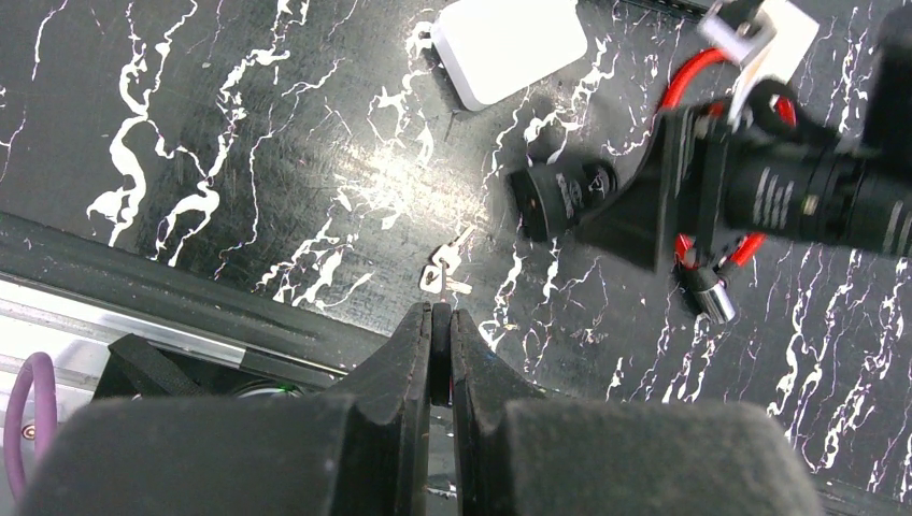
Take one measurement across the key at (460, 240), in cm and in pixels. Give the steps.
Real size ≈ 3.9 cm
Opposite edges: (441, 267), (472, 225)
Size in the image = √((472 − 441)² + (267 − 225)²) = 52 px
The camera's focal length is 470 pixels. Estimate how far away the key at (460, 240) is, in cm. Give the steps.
Distance from the camera = focal length × real size / size in the image = 470 × 3.9 / 52 = 35.2 cm
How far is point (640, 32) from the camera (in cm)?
38.7
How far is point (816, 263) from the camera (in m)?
0.483
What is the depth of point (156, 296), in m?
0.282
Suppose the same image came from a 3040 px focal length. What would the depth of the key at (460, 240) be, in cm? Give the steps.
Distance from the camera = focal length × real size / size in the image = 3040 × 3.9 / 52 = 228.0 cm
